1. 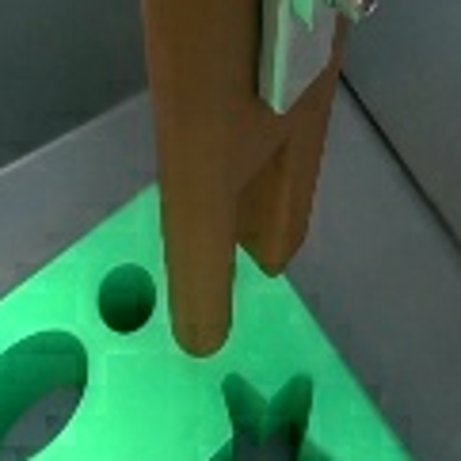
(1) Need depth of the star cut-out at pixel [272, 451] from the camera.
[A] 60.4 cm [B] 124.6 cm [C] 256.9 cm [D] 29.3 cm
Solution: [D] 29.3 cm
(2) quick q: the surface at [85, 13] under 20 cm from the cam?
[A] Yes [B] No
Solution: [B] No
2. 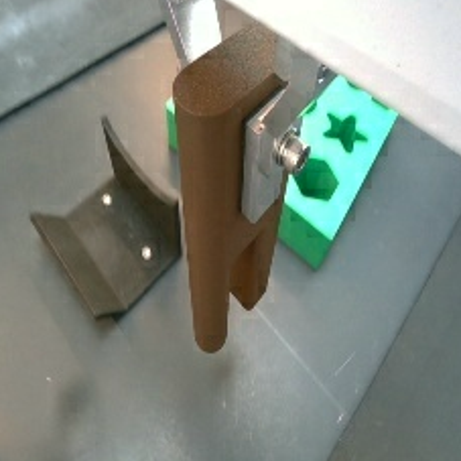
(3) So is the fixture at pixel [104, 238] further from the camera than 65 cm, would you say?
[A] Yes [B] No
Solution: [B] No
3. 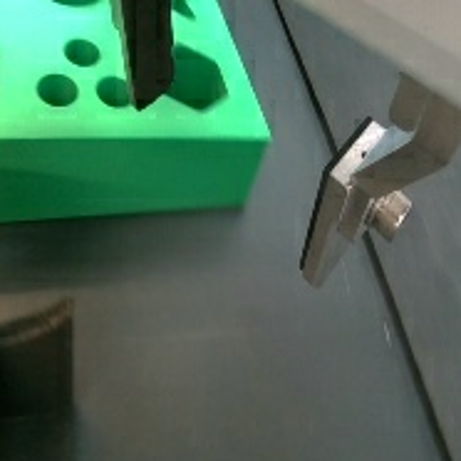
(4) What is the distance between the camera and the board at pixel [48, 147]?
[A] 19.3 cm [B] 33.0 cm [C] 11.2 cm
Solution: [A] 19.3 cm
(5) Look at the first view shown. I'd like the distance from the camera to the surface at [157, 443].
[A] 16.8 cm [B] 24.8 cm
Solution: [B] 24.8 cm
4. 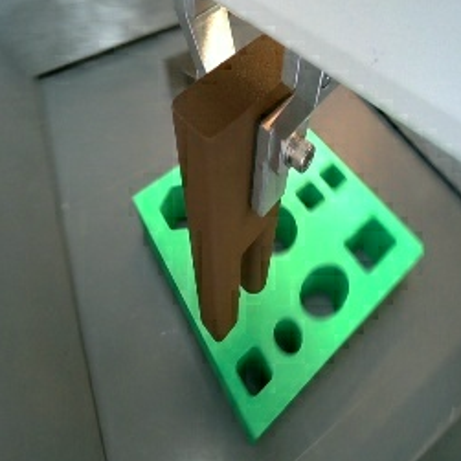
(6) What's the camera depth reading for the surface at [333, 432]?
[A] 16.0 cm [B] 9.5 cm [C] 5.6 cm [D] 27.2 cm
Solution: [D] 27.2 cm
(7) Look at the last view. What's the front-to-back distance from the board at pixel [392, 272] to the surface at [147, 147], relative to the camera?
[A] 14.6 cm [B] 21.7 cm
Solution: [A] 14.6 cm
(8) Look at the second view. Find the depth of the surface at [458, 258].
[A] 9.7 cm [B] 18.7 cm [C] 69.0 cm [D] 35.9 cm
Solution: [D] 35.9 cm
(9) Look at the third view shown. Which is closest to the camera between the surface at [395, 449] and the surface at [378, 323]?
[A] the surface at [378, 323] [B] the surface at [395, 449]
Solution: [B] the surface at [395, 449]
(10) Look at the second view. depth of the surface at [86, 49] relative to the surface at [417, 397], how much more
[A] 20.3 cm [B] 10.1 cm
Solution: [A] 20.3 cm
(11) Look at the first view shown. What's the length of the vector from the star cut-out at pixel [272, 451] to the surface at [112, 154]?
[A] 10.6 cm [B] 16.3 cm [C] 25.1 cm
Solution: [B] 16.3 cm
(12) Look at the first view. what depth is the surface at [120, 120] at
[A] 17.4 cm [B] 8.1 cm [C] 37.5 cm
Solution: [C] 37.5 cm
